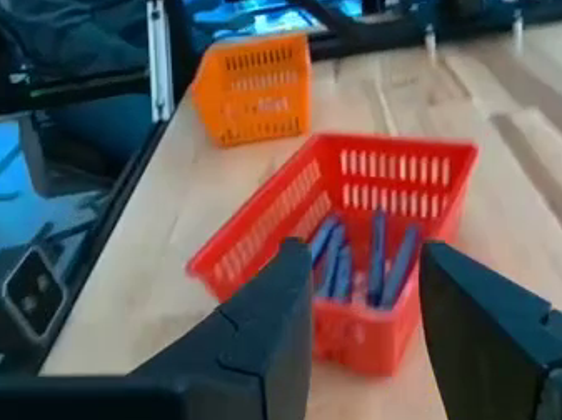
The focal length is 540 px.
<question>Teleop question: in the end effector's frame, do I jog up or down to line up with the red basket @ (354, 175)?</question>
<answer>down</answer>
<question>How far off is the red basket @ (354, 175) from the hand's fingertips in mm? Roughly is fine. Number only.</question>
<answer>263</answer>
